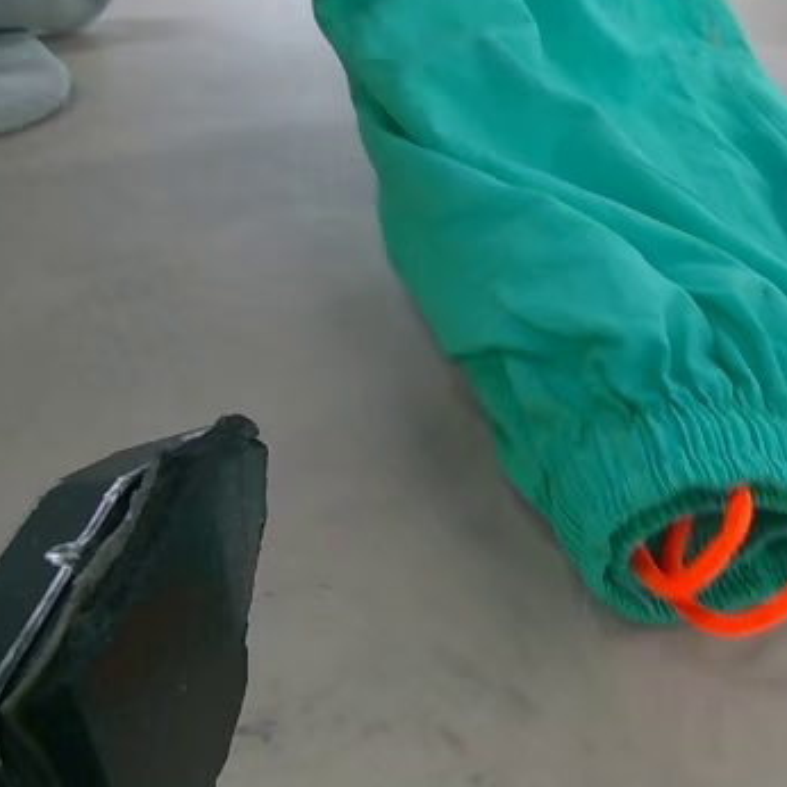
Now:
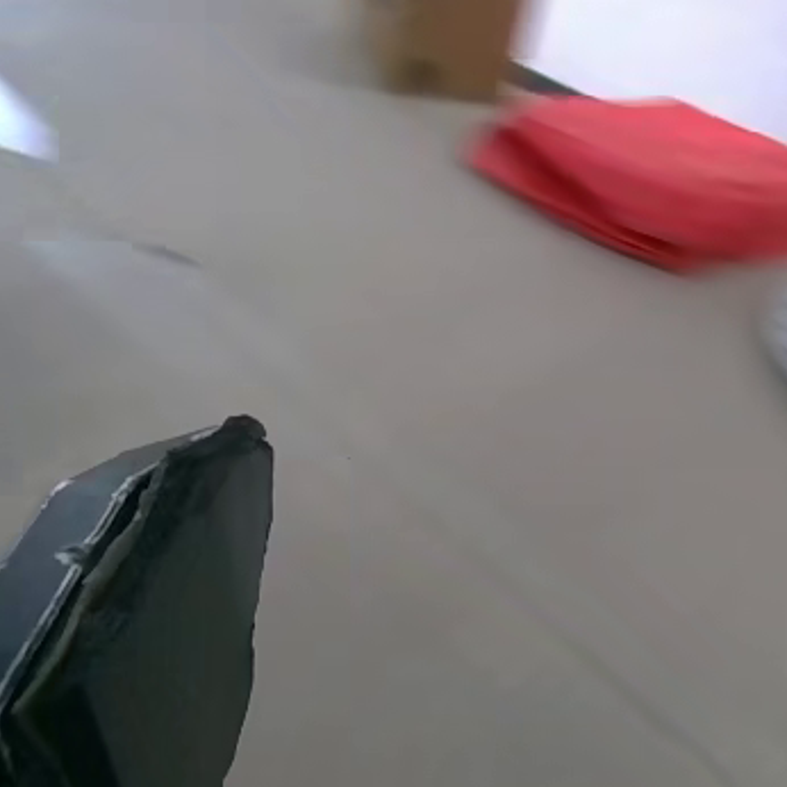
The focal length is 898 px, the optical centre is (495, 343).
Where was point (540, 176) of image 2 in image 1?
out of view
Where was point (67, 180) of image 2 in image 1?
hidden
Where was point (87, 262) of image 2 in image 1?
hidden
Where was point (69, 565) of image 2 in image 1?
on the gripper
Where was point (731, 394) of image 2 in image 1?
out of view
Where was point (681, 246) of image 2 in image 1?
out of view
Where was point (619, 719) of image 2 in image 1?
out of view
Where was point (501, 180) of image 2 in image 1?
out of view
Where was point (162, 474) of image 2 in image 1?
on the gripper
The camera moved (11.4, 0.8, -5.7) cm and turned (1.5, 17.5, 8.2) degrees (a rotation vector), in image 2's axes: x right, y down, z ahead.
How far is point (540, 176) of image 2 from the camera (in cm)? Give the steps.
In image 1: out of view, so can't triangulate
Depth ~ 54.8 cm
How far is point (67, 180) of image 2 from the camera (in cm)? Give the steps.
In image 1: hidden, so can't triangulate
Depth ~ 44.2 cm
